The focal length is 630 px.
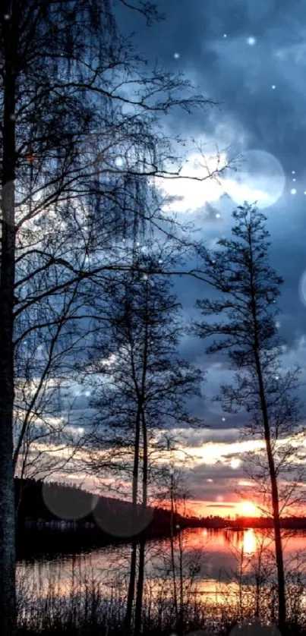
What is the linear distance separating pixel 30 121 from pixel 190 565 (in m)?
10.9

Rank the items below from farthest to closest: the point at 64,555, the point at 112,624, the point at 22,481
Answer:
the point at 64,555, the point at 112,624, the point at 22,481

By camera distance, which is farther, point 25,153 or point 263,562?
point 263,562

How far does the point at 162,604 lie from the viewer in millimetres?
13539

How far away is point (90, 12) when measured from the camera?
7020 millimetres

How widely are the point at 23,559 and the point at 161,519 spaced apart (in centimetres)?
4123

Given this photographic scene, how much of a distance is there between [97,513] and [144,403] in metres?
10.1

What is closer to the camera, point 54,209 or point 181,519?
point 54,209

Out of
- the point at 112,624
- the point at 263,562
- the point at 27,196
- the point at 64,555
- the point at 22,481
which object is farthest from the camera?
the point at 64,555

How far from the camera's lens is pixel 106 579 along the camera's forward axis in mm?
19359

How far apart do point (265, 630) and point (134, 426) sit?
739 cm

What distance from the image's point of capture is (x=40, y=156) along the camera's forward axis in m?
6.47

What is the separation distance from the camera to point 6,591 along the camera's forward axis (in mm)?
6254

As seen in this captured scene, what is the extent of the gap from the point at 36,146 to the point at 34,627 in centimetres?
931

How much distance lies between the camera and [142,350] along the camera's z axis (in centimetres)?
1908

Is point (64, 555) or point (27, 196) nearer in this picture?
point (27, 196)

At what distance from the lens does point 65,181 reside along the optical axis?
6.60 m

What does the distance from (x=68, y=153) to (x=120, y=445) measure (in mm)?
13665

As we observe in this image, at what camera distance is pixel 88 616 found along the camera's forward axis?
1252 centimetres

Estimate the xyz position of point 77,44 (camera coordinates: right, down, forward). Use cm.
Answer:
(-82, -296, 682)

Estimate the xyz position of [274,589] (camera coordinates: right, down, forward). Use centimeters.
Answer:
(279, 623, 1448)

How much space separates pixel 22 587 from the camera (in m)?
12.4

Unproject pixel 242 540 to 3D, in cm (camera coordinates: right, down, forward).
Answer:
(192, 478, 1352)
